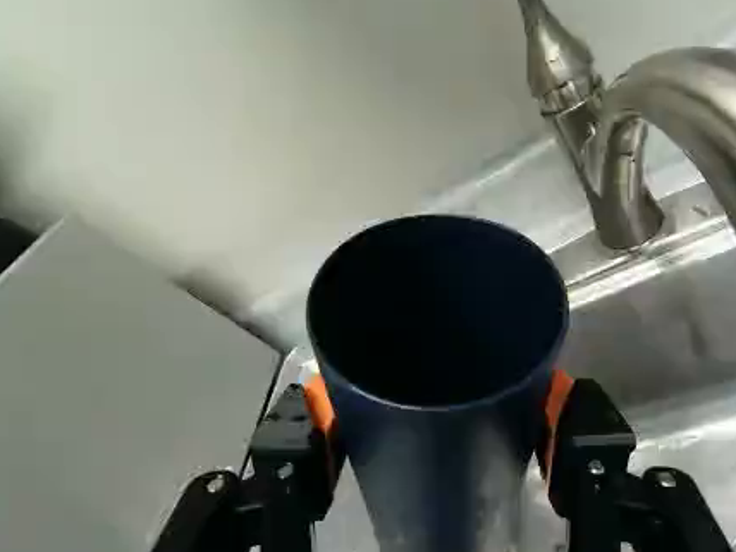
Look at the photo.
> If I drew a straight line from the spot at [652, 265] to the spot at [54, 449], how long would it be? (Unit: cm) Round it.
approximately 54 centimetres
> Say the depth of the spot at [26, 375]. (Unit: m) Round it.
approximately 0.40 metres
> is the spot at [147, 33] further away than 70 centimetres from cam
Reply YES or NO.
NO
